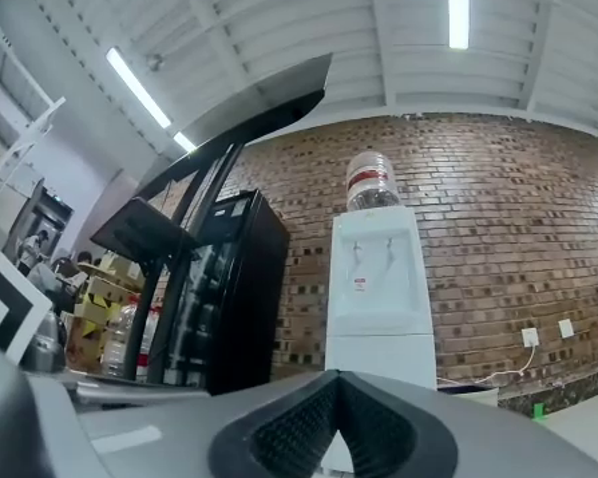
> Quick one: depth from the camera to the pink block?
No pink block in view, so I can't say.
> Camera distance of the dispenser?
Approximately 553 millimeters.
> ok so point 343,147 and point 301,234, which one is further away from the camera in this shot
Point 343,147, I'd say.
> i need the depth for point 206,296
That's 730 millimeters.
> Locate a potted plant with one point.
I'd need a view that shows the potted plant, and this one doesn't.
